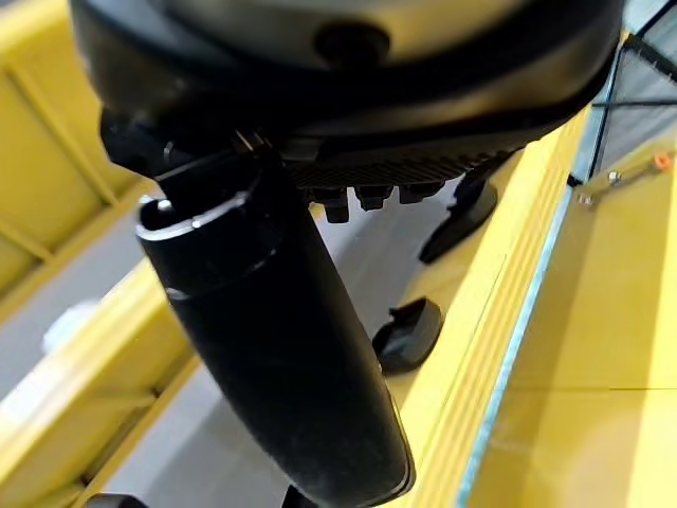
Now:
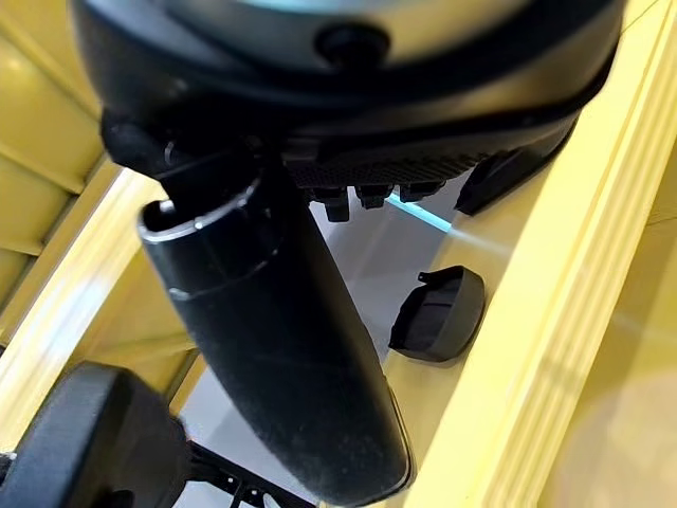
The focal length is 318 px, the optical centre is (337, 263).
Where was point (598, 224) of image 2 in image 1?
[429, 461]
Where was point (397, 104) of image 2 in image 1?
on the gripper
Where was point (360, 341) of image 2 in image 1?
on the gripper
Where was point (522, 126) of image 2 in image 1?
on the gripper
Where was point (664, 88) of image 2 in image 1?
[493, 335]
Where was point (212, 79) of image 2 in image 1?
on the gripper
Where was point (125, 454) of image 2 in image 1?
out of view
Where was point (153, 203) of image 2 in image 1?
on the gripper
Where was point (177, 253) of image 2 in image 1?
on the gripper
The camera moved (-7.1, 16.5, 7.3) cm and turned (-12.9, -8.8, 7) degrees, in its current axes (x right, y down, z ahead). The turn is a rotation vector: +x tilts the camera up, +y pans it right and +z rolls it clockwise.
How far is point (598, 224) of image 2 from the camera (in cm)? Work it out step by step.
Same point in image 1: (429, 461)
Lens distortion: small
Corrected for the turn = (429, 461) rotated by (12.9, 8.8, -7) degrees = (491, 367)
Disparity in y = 367 - 224 = 143 px
Pixels from centre = 367 - 263 = 104 px
Depth = (focal length × move down - pixels from centre × move ahead) / disparity = (318 × 16.5 - 104 × 7.3) / 143 = (5247 - 759.2) / 143 = 4487.8 / 143 = 31.4 cm
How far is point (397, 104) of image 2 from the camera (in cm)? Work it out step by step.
Same point in image 1: it moves with the camera, so can't triangulate
Estimated depth ≈ 5.2 cm
